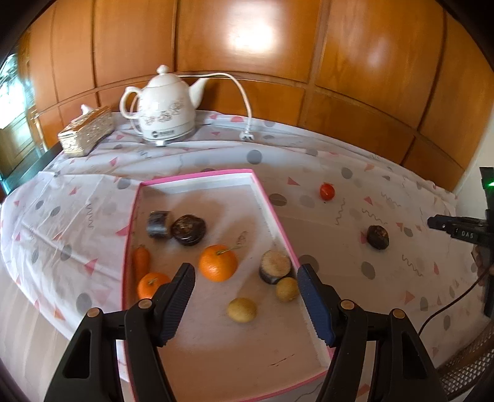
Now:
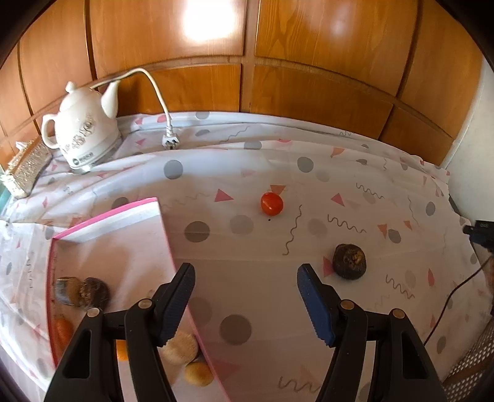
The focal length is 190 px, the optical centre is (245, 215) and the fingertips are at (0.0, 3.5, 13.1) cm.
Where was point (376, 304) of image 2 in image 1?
[396, 271]
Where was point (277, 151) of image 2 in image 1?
[327, 160]
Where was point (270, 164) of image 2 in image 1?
[322, 168]
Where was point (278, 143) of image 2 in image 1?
[329, 154]
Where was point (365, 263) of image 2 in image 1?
[388, 240]
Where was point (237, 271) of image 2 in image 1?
[307, 228]
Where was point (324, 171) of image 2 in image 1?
[359, 180]
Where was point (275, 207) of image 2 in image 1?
[329, 195]
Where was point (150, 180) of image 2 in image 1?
[234, 160]
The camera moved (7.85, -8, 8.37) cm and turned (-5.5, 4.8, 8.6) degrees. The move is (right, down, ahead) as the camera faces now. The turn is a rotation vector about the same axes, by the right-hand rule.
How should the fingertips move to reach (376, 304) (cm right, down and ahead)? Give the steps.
Match in image 1: (396, 271)
Lens distortion: too large to triangulate
Estimated depth ≈ 17.9 cm
Right of the camera ≈ 16.7 cm
Down from the camera ≈ 11.3 cm
From the fingertips = (right, down, depth) − fingertips = (16.7, 11.3, 17.9) − (0.0, 3.5, 13.1) = (16.7, 7.8, 4.8) cm
Between the fingers? no
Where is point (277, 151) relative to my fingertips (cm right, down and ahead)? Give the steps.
Match in image 1: (327, 160)
Lens distortion: too large to triangulate
Estimated depth ≈ 31.2 cm
Right of the camera ≈ 5.5 cm
Down from the camera ≈ -10.9 cm
From the fingertips = (right, down, depth) − fingertips = (5.5, -10.9, 31.2) − (0.0, 3.5, 13.1) = (5.5, -14.4, 18.1) cm
Between the fingers? no
